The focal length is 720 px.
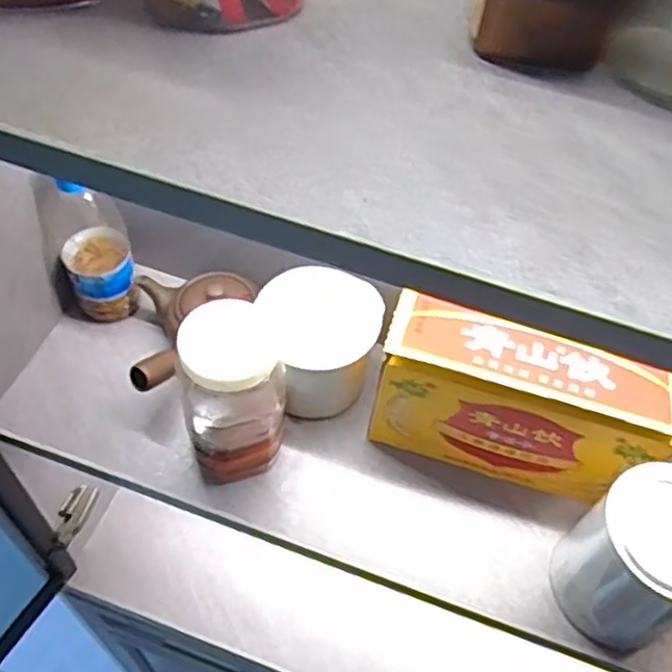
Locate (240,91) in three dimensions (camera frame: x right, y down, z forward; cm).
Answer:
(-4.6, -11.7, 34.5)

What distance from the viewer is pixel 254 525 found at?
0.605 m

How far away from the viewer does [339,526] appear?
1.984 ft

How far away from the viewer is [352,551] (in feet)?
1.947

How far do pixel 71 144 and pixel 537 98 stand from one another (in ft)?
0.728

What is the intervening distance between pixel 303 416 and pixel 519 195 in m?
0.387

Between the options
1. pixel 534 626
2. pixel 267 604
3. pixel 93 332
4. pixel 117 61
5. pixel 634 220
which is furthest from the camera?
pixel 267 604

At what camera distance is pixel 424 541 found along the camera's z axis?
60.4cm

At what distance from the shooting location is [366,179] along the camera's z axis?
317 millimetres

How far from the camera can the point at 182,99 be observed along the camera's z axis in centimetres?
34.0

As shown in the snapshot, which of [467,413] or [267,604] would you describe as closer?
[467,413]

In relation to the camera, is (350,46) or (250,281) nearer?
(350,46)

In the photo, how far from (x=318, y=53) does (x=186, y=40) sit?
0.223 ft

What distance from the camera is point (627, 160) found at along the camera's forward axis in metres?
0.330

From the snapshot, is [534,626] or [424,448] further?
[424,448]

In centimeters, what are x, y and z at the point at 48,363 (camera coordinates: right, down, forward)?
(-27.2, 2.6, 68.0)

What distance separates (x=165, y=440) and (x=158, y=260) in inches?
6.94

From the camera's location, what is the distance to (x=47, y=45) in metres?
0.358

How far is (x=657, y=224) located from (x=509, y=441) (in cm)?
31.1

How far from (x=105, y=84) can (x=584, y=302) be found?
0.792 ft

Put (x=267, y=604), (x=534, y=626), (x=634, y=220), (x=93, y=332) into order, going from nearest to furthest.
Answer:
(x=634, y=220) < (x=534, y=626) < (x=93, y=332) < (x=267, y=604)

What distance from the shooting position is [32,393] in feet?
2.177

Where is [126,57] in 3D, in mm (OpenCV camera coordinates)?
(-104, -138, 358)
